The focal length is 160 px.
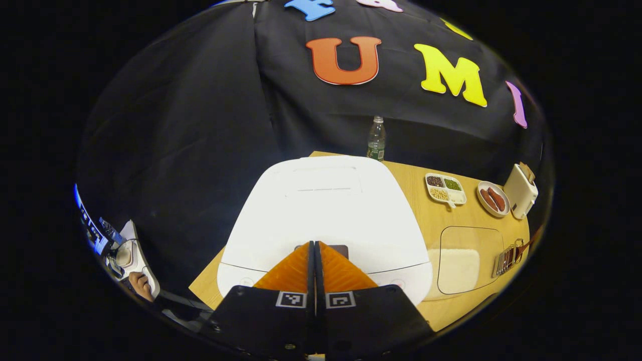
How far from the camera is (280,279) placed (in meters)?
0.089

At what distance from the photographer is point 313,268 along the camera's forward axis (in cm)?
10.5

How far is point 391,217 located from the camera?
0.586 ft

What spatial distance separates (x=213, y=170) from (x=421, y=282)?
2.460 ft

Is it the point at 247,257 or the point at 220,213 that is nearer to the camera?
the point at 247,257

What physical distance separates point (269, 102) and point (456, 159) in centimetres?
88.7

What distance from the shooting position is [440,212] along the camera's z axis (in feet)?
1.053

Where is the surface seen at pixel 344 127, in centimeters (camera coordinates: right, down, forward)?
(9.9, -24.6, 59.6)

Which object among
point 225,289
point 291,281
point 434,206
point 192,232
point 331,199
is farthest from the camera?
point 192,232

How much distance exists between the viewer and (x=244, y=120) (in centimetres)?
59.7

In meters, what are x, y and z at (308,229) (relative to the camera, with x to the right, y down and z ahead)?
(-0.013, 0.064, 0.179)

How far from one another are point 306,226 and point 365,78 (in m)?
0.603

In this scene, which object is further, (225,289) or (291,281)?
(225,289)

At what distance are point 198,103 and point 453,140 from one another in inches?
39.61

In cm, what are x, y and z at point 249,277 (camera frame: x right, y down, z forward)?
(-7.5, 11.5, 12.8)

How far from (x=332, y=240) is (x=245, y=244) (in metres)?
0.105

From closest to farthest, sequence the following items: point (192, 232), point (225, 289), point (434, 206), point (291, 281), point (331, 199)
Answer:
point (291, 281), point (225, 289), point (331, 199), point (434, 206), point (192, 232)

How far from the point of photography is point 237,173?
0.671 m

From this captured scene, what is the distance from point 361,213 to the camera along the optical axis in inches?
7.51

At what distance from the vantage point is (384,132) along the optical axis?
0.423 m

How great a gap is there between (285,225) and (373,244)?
0.106 metres

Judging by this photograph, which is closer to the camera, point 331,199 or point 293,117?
point 331,199

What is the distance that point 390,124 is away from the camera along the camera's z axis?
527 millimetres
